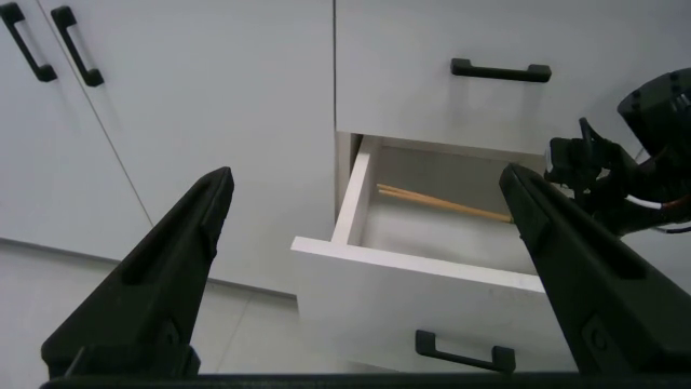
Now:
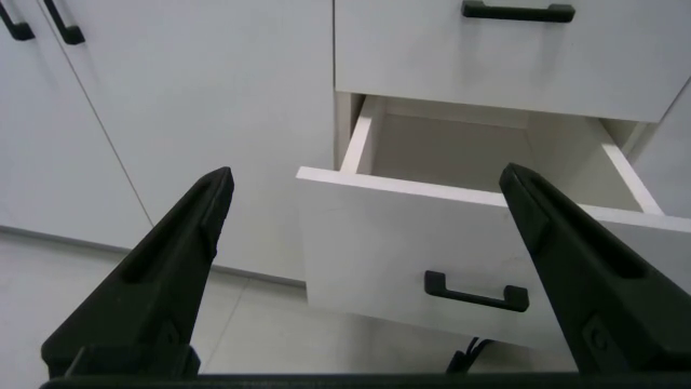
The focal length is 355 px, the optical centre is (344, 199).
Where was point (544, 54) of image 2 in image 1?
[526, 107]
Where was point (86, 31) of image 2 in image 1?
[106, 74]
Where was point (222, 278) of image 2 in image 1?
[226, 291]
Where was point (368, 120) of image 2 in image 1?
[366, 156]
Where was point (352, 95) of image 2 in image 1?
[351, 134]
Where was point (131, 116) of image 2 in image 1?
[144, 147]
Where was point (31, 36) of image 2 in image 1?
[54, 77]
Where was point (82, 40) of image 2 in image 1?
[101, 82]
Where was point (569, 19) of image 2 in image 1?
[546, 80]
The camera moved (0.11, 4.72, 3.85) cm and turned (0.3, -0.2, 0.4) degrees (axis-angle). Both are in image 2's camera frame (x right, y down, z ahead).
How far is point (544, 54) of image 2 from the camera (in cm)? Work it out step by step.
Same point in image 1: (526, 107)
Lens distortion: small
Without the rotation = (526, 107) rotated by (-0.3, 0.2, -0.4) degrees = (527, 108)
Parallax in y = 108 − 54 = 54 px
Pixels from centre = 108 − 199 = -91 px
Depth = (focal length × move down − pixels from centre × move ahead) / parallax = (355 × 4.72 − (-91) × 3.85) / 54 = (1675.6 − (-350.35)) / 54 = 2025.95 / 54 = 37.5 cm
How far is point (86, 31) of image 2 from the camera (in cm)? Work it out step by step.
Same point in image 1: (106, 74)
Lens distortion: small
Without the rotation = (106, 74) rotated by (-0.3, 0.2, -0.4) degrees = (107, 78)
Parallax in y = 78 − 31 = 47 px
Pixels from centre = 78 − 199 = -121 px
Depth = (focal length × move down − pixels from centre × move ahead) / parallax = (355 × 4.72 − (-121) × 3.85) / 47 = (1675.6 − (-465.85)) / 47 = 2141.45 / 47 = 45.6 cm
